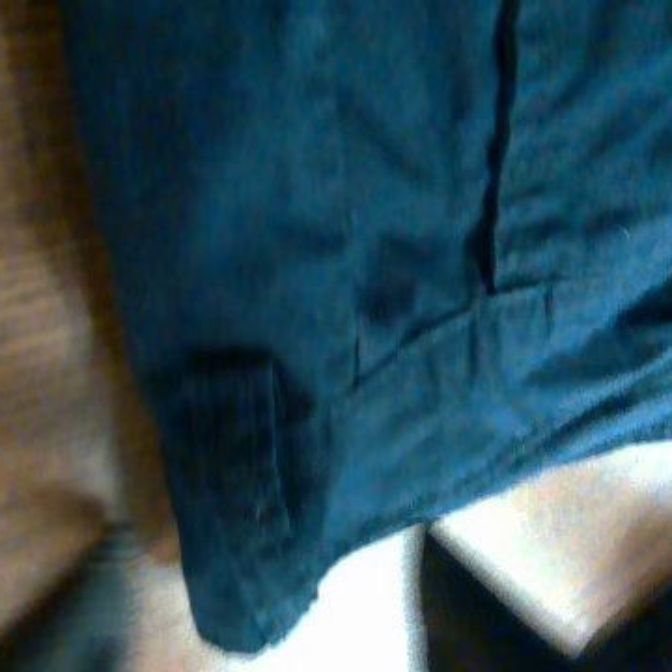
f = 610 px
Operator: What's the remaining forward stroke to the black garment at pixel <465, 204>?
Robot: Still 27 millimeters.
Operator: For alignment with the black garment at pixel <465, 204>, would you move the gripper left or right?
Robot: Pretty sure it's right.
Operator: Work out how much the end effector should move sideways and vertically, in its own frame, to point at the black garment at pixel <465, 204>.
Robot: It's 32 millimeters to the right and 48 millimeters up.
